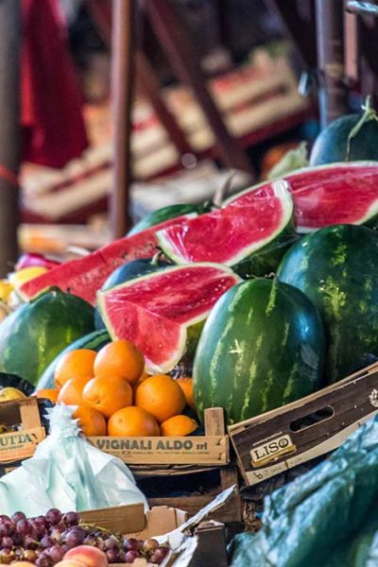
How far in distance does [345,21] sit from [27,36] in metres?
3.94

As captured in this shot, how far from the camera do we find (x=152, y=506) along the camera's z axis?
3.58m

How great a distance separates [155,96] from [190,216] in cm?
682

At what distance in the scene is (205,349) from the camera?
3829mm

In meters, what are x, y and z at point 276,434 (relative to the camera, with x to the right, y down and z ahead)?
(0.19, 0.33, 3.51)

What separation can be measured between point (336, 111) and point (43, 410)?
2.48m

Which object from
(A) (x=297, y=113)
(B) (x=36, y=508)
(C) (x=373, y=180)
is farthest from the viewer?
(A) (x=297, y=113)

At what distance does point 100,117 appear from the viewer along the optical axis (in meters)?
13.2

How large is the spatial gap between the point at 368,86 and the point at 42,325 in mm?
3679

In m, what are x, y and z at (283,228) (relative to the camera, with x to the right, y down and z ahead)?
(0.26, -0.15, 4.39)

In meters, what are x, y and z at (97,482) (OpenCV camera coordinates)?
(-0.20, 0.43, 3.51)

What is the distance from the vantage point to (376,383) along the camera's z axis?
355 centimetres

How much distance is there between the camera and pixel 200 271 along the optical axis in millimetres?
4320

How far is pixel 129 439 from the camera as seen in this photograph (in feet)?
11.8

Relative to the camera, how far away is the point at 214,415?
3529mm

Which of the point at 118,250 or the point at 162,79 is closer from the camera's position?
the point at 118,250

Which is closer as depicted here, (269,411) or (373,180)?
(269,411)

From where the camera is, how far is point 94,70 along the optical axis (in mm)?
13957

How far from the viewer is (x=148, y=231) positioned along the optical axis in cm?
524

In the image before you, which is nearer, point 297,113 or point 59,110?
point 59,110

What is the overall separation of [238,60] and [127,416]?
10370mm

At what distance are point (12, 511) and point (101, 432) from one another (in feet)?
1.19

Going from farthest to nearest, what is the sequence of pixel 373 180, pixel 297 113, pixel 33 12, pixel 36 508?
pixel 297 113 → pixel 33 12 → pixel 373 180 → pixel 36 508
